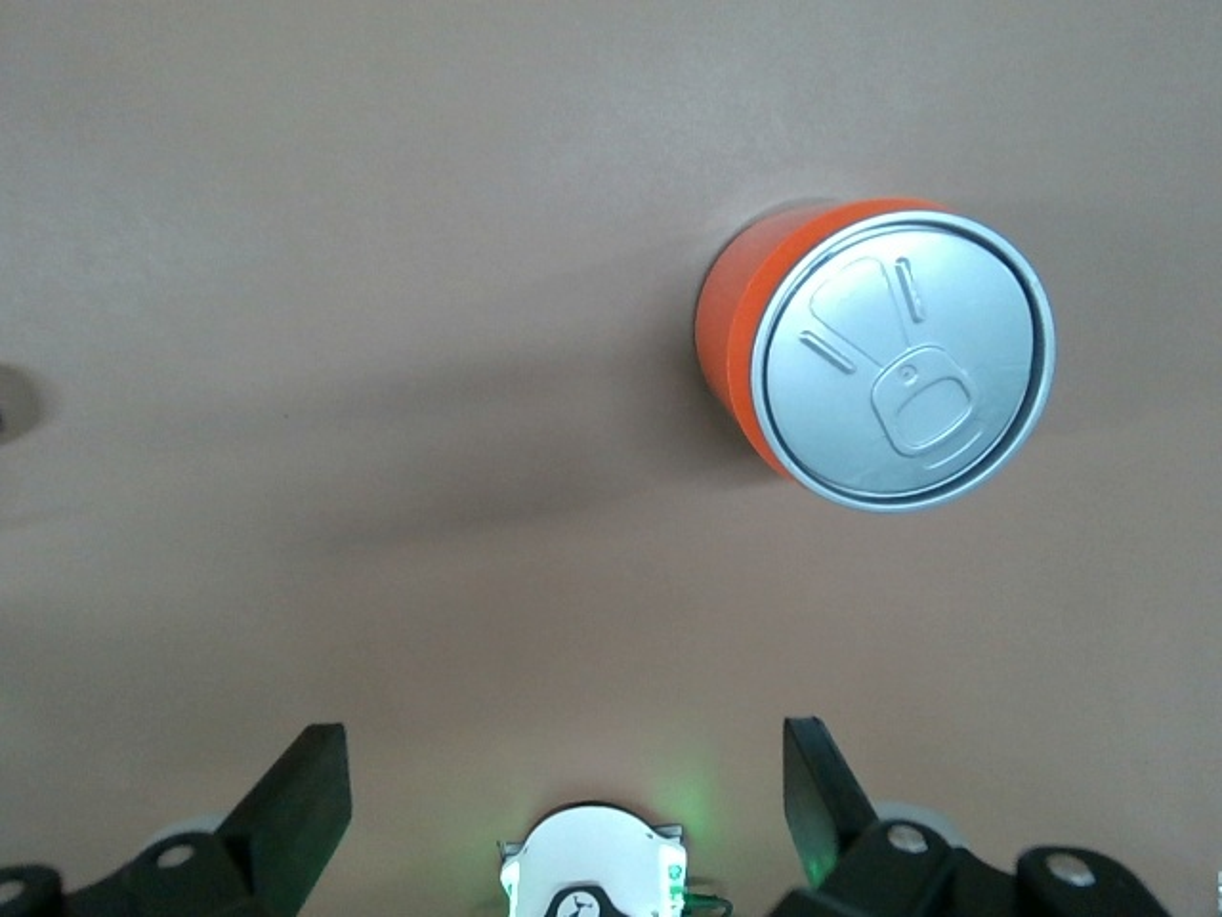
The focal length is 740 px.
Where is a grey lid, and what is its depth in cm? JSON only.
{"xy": [902, 362], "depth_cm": 39.6}
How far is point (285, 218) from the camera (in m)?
0.567
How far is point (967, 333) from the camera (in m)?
0.392
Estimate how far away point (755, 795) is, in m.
0.732
